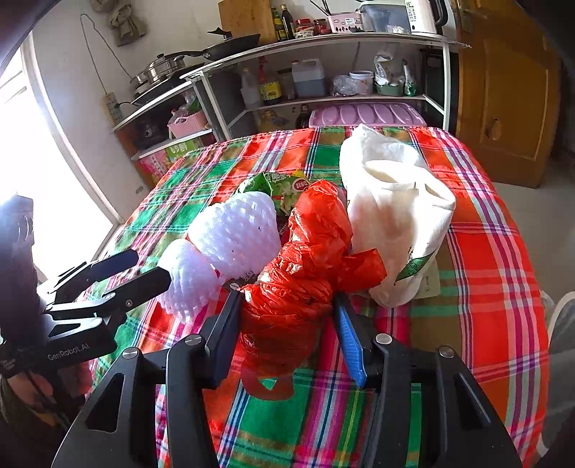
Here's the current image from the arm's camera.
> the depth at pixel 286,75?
91.7 centimetres.
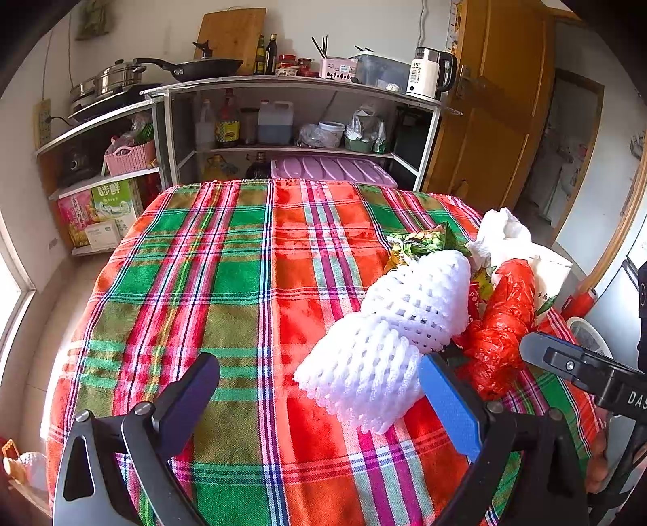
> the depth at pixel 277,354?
16.8 centimetres.
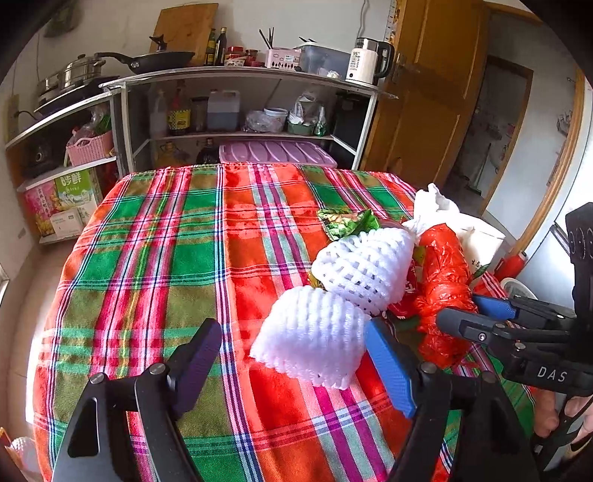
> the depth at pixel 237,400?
11.9 centimetres.
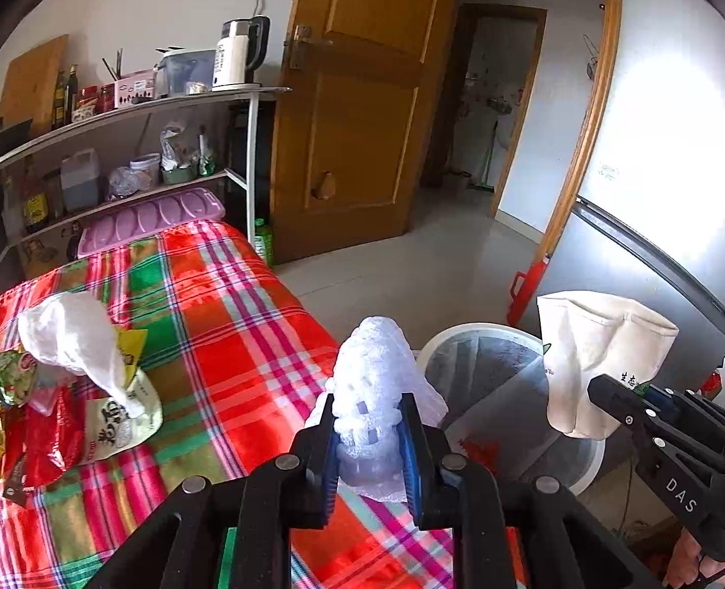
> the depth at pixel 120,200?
83.1 centimetres.
